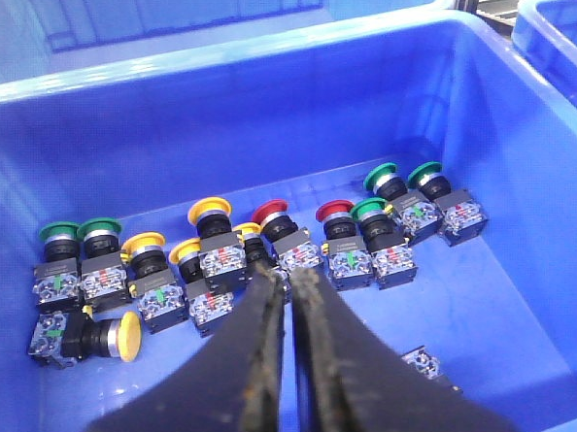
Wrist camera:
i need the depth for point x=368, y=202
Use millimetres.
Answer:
Roughly 440 millimetres from the viewpoint.
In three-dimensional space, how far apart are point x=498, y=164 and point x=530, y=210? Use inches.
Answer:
About 1.8 inches apart.
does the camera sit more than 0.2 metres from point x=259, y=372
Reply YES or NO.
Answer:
NO
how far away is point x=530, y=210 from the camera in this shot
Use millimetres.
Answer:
377 millimetres.
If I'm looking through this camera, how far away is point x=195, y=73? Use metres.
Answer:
Looks like 0.367 metres.
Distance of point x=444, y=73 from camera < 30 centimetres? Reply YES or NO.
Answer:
NO
